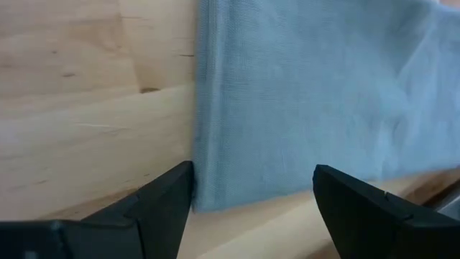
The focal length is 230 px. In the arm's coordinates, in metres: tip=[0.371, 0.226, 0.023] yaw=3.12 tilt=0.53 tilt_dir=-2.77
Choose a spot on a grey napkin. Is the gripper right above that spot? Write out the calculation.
Grey napkin: pixel (328, 74)
Going straight down, the gripper lands at: (242, 166)
Error right in the picture ≈ 0.054 m
Error up in the picture ≈ 0.047 m
Picture right, in the arm's axes = (cos(yaw), sin(yaw)) = (cos(3.12), sin(3.12)) = (-1.000, 0.022)
Picture up, in the arm's axes = (-sin(yaw), cos(yaw)) = (-0.022, -1.000)
Move = error right × picture right + error up × picture up = 0.054 × (-1.000, 0.022) + 0.047 × (-0.022, -1.000) = (-0.055, -0.046) m
Goal = tip + move = (0.371, 0.226) + (-0.055, -0.046) = (0.316, 0.180) m
Length of the move = √((-0.055)² + (-0.046)²) = 0.072 m
Lined up (within 0.02 m)? 0.072 ≥ 0.02, so no
